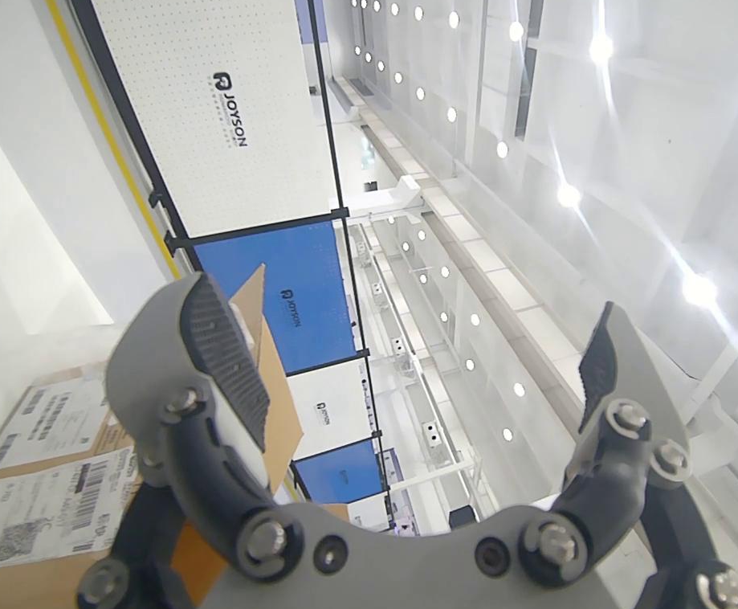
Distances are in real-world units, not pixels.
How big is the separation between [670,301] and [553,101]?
331.8 centimetres

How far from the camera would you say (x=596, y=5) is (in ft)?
13.78

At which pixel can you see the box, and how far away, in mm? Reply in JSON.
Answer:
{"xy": [38, 471], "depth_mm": 306}

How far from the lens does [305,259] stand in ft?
9.58

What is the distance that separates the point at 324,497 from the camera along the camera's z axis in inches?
203.74

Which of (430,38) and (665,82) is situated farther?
(430,38)

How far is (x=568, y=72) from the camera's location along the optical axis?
16.107ft

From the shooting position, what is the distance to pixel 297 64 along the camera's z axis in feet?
6.82

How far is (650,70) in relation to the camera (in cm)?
379.6

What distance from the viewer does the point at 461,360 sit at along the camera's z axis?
8.05 m

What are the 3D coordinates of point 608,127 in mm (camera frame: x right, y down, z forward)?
(3103, -2310, 4550)

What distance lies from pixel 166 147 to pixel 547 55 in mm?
5554

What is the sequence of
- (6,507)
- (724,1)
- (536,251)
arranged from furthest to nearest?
1. (536,251)
2. (724,1)
3. (6,507)

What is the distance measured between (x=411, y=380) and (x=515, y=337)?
2.19 metres

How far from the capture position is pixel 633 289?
15.943 feet

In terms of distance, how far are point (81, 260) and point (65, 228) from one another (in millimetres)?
141

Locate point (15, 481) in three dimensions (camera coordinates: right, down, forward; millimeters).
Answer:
(-263, 131, 298)

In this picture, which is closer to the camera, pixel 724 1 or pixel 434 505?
pixel 724 1
